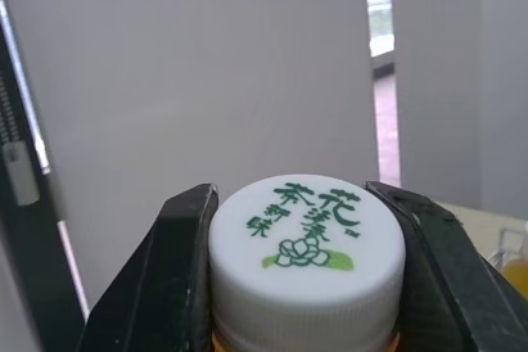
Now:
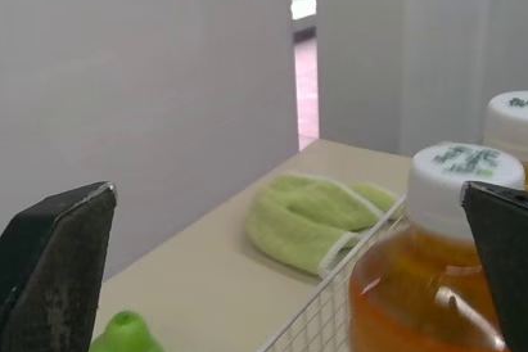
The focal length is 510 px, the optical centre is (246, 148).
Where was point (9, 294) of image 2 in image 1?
on the gripper
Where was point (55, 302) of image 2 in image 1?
on the gripper
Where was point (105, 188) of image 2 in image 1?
on the gripper
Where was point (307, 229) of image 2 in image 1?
hidden
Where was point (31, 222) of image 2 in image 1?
on the gripper
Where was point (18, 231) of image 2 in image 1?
on the gripper
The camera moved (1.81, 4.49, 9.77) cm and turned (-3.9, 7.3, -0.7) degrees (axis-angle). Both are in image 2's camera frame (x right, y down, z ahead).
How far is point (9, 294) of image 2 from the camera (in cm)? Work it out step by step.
Same point in image 1: it moves with the camera, so can't triangulate
Depth by eye ≈ 6.0 cm
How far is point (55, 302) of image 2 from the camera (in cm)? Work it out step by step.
Same point in image 1: it moves with the camera, so can't triangulate
Depth by eye ≈ 7.0 cm
